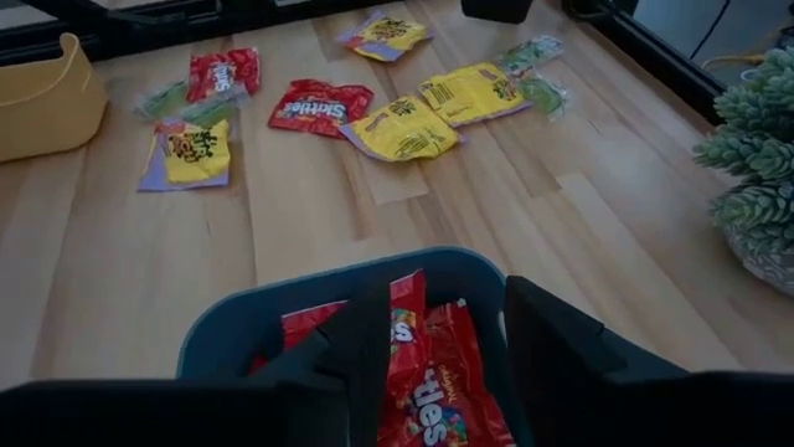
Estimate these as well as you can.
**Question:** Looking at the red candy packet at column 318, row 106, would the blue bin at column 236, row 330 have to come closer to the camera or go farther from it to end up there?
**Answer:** farther

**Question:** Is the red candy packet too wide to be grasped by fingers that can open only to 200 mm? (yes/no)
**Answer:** No.

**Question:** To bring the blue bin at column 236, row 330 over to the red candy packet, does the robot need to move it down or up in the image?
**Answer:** up

